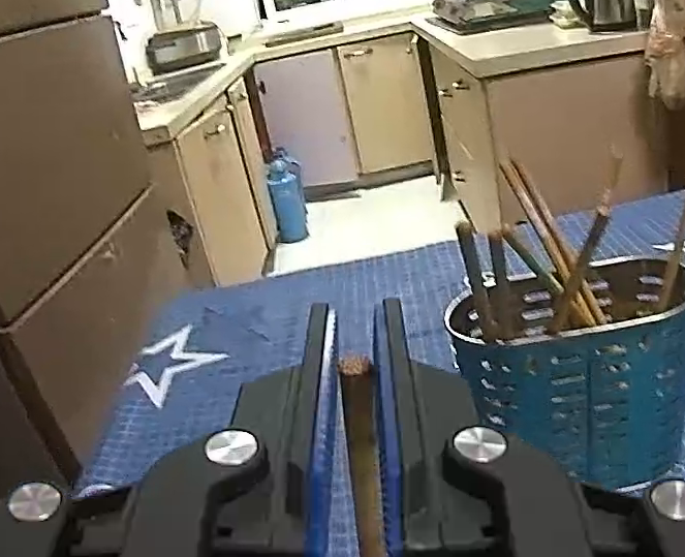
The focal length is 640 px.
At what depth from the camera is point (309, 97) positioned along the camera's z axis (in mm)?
2936

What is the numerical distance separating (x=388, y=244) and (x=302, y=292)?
1.835 m

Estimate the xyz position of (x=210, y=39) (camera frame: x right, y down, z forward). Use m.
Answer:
(-0.662, -1.160, 2.916)

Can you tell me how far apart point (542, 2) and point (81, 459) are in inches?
74.79

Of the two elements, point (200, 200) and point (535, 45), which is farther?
point (200, 200)

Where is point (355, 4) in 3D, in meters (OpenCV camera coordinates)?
(0.072, -1.495, 3.247)

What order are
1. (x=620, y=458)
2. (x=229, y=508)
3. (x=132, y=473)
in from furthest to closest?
(x=132, y=473) > (x=620, y=458) > (x=229, y=508)

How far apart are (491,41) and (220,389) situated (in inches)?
58.98

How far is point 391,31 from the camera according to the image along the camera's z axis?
2800 millimetres

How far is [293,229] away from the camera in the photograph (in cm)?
280.5

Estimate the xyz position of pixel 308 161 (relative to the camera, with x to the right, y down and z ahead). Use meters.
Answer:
(-0.170, -0.577, 3.107)

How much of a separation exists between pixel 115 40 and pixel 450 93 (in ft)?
4.390

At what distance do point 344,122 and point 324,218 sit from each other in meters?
0.480

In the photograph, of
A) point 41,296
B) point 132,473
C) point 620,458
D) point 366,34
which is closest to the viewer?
point 620,458

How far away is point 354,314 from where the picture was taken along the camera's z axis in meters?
0.681

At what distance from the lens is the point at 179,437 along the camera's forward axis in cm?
54.7

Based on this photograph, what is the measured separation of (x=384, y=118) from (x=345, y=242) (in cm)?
71.0

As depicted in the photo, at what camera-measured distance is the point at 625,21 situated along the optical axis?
4.982 ft

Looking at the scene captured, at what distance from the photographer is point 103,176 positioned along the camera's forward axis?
3.290 ft

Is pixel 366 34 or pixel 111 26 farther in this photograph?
pixel 366 34

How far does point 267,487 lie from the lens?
78 mm

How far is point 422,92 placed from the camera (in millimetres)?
2885

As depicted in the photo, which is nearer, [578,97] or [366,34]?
[578,97]
